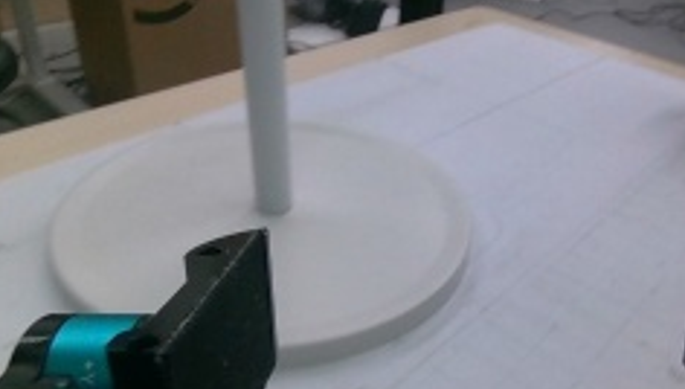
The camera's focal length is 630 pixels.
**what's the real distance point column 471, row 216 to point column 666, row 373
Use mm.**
137

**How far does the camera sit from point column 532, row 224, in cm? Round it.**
35

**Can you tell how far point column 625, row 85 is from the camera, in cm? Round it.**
54

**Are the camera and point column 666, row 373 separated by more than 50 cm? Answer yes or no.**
No.

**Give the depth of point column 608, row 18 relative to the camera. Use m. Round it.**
3.06

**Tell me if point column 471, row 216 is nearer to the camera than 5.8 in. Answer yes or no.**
No.

